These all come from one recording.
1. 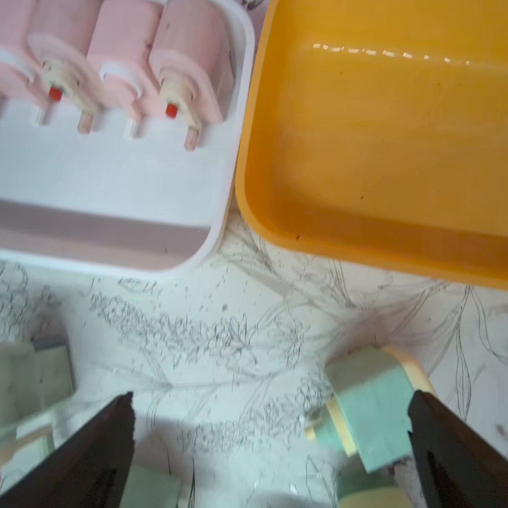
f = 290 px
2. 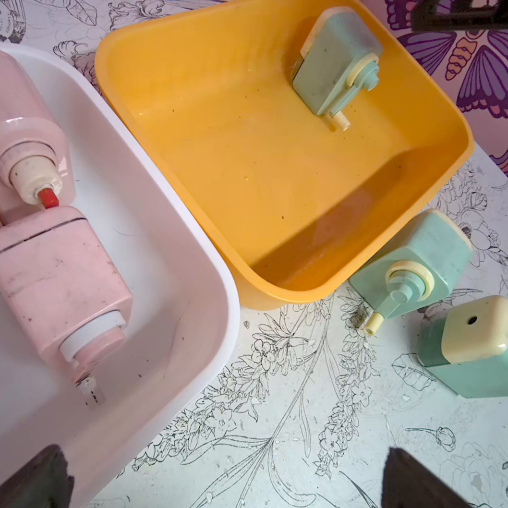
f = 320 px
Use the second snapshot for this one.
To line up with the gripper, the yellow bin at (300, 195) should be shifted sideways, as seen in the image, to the left.
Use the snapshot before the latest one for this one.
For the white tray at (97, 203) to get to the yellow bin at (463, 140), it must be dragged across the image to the right.
